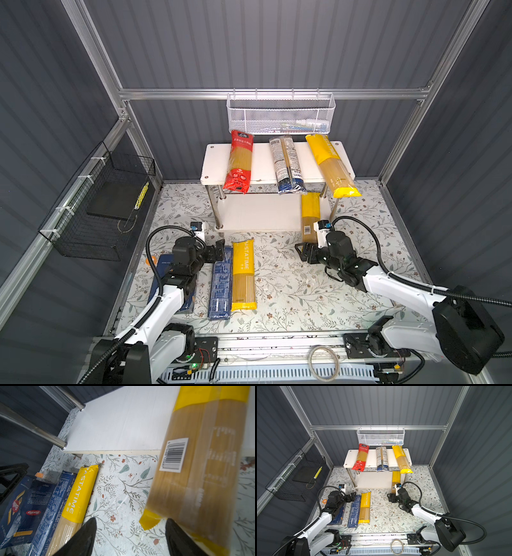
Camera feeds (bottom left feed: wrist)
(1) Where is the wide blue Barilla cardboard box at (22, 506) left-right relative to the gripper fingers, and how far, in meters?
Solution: My estimate is 0.350 meters to the left.
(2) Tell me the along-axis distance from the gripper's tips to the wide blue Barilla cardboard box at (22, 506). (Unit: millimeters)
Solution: 156 millimeters in the pointing direction.
